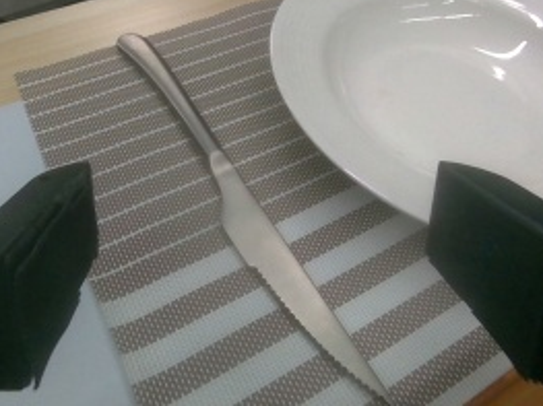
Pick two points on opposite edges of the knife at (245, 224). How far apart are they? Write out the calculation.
Actual size ≈ 2.0 cm
Edges: (229, 236), (263, 213)
Apparent size = √((263 - 229)² + (236 - 213)²) = 41 px
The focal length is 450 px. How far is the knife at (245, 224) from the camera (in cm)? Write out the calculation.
Distance = focal length × actual size / apparent size = 450 × 2.0 / 41 = 22.0 cm
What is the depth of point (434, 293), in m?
0.19
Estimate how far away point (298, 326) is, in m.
0.18
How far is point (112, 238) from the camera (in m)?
0.20
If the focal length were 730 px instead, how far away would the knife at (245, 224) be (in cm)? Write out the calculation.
Distance = focal length × actual size / apparent size = 730 × 2.0 / 41 = 35.6 cm
